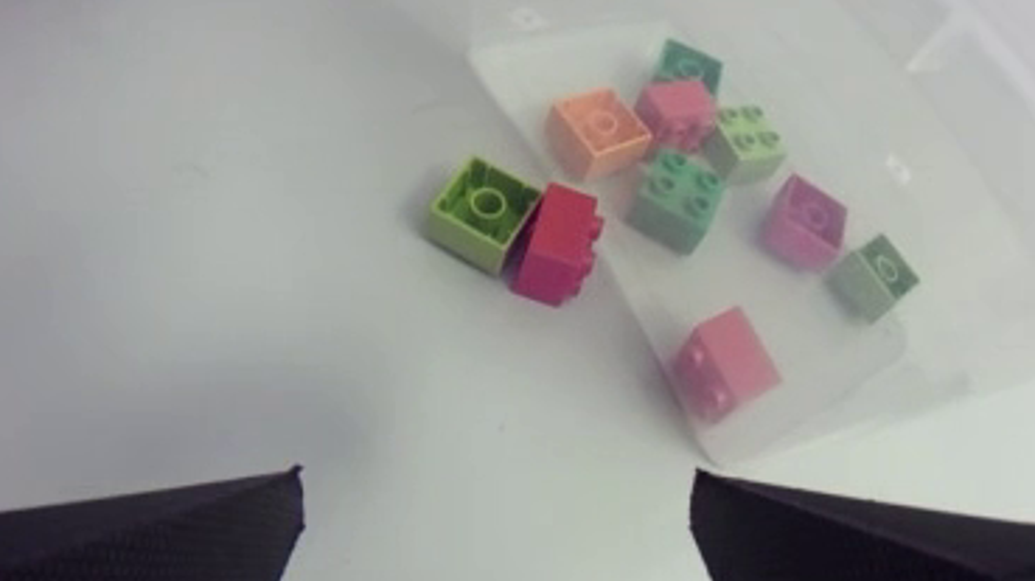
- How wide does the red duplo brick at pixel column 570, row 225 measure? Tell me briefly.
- The width of the red duplo brick at pixel column 570, row 225 is 1 in.
